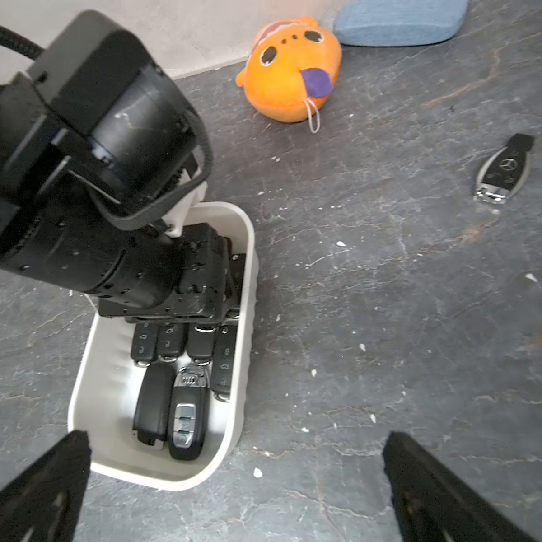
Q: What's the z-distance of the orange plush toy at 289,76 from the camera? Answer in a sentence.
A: It's about 342 millimeters away.
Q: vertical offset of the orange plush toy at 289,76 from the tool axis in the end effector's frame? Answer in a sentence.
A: Shift 119 millimeters up.
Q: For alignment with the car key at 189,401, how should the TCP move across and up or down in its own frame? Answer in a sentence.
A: Move 52 millimeters left and 152 millimeters down.
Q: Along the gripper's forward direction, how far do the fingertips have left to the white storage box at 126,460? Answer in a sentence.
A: It's 112 millimeters.
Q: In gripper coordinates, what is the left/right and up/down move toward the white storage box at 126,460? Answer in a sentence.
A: You'd move 105 millimeters left and 178 millimeters down.
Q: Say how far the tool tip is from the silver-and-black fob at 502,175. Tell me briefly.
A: Roughly 343 millimeters.
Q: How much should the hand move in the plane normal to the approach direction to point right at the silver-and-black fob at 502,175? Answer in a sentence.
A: You'd move 247 millimeters right and 35 millimeters up.
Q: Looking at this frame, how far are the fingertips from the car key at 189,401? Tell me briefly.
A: About 219 millimeters straight-line.
